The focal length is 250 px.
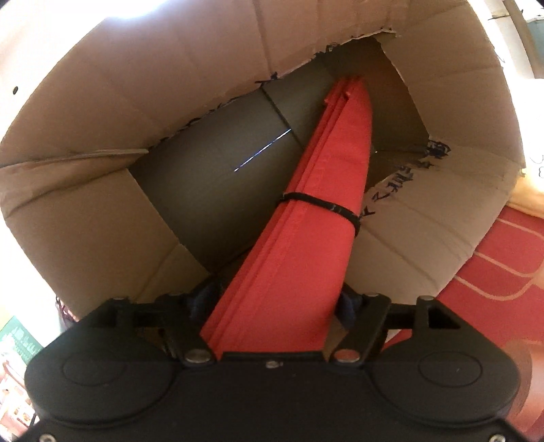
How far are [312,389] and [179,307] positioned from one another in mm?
66

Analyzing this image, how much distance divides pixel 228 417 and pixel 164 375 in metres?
0.02

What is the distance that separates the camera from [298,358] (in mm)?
63

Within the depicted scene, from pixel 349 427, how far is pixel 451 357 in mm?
37

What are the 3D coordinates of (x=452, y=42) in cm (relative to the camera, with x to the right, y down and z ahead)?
(13.3, -13.3, 11.5)

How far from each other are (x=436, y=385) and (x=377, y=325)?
0.119 ft

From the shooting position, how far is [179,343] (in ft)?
0.22

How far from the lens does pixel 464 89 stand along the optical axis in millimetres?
138

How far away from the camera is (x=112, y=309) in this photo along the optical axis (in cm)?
8.6

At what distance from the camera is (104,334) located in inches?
2.41

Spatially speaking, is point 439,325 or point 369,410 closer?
point 369,410

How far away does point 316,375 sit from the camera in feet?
0.18

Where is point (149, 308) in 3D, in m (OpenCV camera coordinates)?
(-0.050, 0.035, 0.091)

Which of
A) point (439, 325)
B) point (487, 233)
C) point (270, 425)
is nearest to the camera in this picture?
point (270, 425)

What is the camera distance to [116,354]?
54 millimetres

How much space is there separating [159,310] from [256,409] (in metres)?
0.06

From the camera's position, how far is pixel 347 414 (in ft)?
0.13

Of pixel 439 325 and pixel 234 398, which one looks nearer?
pixel 234 398

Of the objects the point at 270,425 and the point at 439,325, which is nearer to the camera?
the point at 270,425

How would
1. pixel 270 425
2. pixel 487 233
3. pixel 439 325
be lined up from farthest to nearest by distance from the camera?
pixel 487 233 > pixel 439 325 > pixel 270 425

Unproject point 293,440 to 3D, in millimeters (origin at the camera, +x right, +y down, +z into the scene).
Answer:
(4, 42, 35)

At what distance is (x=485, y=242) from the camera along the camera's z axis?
5.09 inches
